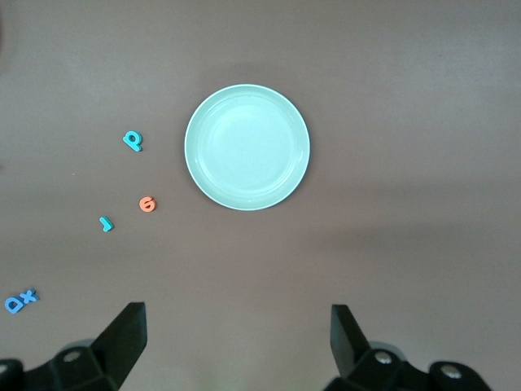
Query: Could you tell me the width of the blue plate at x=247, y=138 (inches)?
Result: approx. 7.7 in
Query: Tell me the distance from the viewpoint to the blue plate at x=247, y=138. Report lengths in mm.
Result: approx. 514 mm
